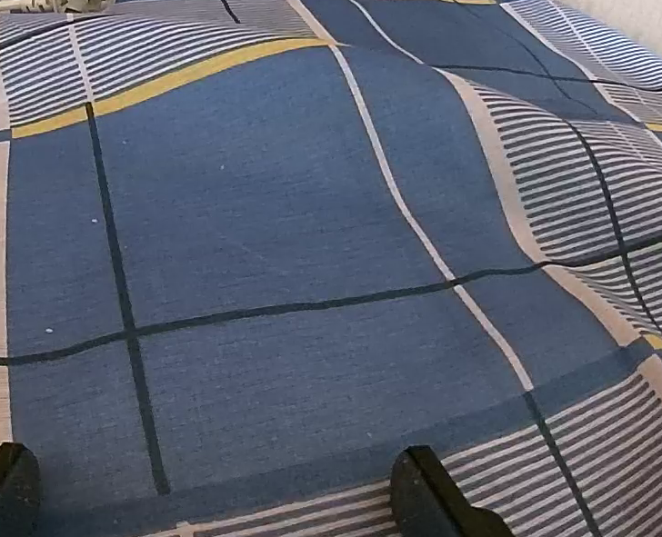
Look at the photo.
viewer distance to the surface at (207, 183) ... 18cm.
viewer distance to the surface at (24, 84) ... 20cm.
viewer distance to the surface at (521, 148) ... 19cm.
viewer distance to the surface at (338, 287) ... 16cm.
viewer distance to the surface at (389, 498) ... 12cm.
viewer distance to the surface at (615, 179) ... 19cm.
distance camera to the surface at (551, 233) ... 19cm.
